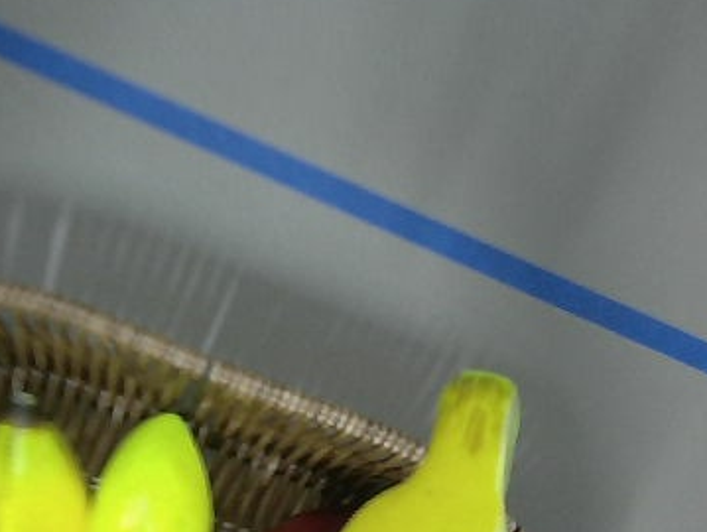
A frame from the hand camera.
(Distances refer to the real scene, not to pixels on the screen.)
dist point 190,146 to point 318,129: 2 inches
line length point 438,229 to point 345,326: 2 inches
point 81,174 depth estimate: 13 inches
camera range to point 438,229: 14 inches
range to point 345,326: 14 inches
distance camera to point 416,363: 14 inches
